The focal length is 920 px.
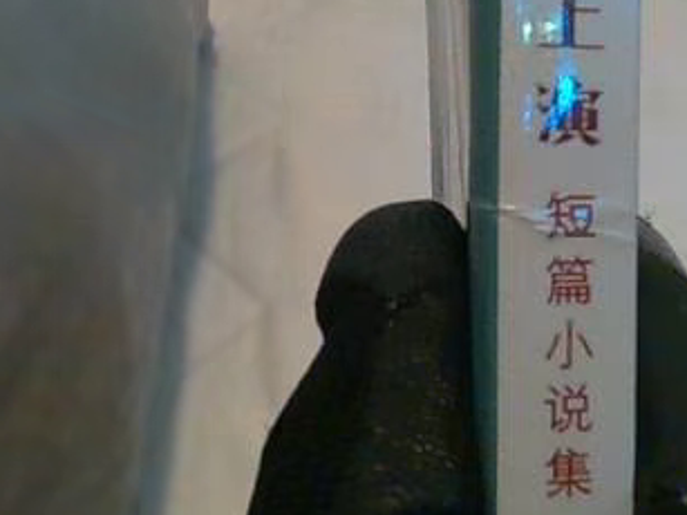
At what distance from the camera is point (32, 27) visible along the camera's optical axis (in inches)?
11.32

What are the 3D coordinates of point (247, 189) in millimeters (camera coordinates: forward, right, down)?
(439, -45, -32)

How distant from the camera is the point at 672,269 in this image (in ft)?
0.244

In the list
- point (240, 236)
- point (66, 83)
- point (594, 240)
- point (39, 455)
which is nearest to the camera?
point (594, 240)

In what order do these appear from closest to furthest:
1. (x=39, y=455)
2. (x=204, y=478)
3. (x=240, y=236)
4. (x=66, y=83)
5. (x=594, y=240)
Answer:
(x=594, y=240)
(x=39, y=455)
(x=66, y=83)
(x=204, y=478)
(x=240, y=236)

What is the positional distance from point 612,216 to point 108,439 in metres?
0.239

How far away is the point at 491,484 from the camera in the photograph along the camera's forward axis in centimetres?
6.2

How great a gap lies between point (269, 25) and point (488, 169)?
503mm

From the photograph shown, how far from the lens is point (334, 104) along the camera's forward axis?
0.480 metres

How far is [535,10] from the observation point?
6.3cm

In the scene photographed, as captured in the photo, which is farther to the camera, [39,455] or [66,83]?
[66,83]

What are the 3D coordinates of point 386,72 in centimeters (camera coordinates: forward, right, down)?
(49.6, 2.4, -10.1)

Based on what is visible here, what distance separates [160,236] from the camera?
1.094 ft

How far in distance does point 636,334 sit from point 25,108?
23.7 cm

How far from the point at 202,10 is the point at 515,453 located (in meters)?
0.441

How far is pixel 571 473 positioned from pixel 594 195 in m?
0.019

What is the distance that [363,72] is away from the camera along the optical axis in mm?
498

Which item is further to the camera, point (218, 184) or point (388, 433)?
point (218, 184)

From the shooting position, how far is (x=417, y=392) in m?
0.066

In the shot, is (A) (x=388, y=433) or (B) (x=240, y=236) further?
(B) (x=240, y=236)

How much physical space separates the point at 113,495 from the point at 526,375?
0.796 feet

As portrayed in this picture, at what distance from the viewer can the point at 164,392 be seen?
14.19 inches

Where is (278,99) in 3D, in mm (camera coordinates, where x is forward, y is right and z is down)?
(488, -34, -84)
